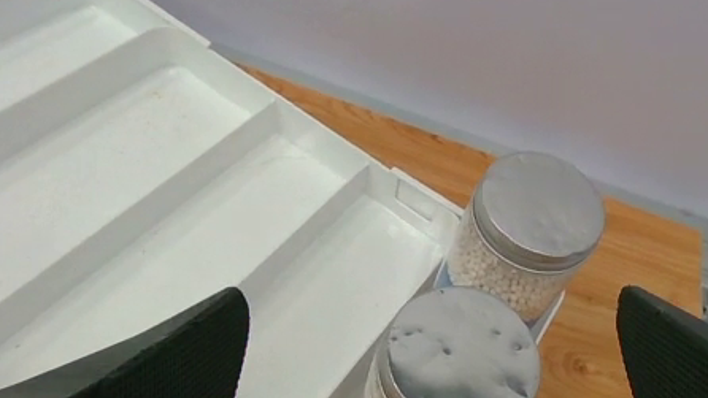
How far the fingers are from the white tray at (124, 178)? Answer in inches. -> 12.7 in
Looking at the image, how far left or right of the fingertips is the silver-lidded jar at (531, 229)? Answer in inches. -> Right 1.5 in
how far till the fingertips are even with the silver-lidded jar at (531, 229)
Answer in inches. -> 3.3 in
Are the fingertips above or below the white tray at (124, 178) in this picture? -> Below
